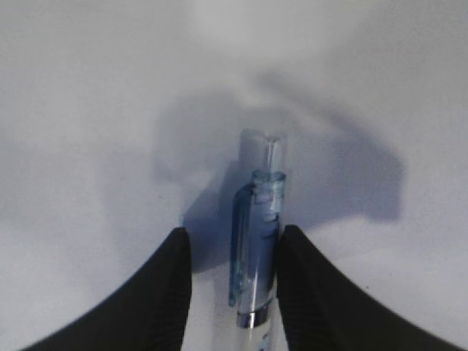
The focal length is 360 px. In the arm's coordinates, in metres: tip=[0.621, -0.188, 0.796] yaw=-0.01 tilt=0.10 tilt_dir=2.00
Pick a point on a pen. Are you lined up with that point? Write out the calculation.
Pen: at (257, 208)
Spot straight below the gripper: (231, 236)
Gap right in the picture ≈ 0.008 m
Gap up in the picture ≈ 0.013 m
Picture right, in the arm's axes = (cos(yaw), sin(yaw)) = (cos(-0.01), sin(-0.01)) = (1.000, -0.010)
Picture up, in the arm's axes = (-sin(yaw), cos(yaw)) = (0.010, 1.000)
Move = gap right * picture right + gap up * picture up = 0.008 * (1.000, -0.010) + 0.013 * (0.010, 1.000) = (0.008, 0.013) m
Goal = tip + move = (0.621, -0.188) + (0.008, 0.013) = (0.629, -0.175) m
Distance to move = sqrt(0.008^2 + 0.013^2) = 0.015 m
Lined up (within 0.02 m)? 0.015 < 0.02, so yes
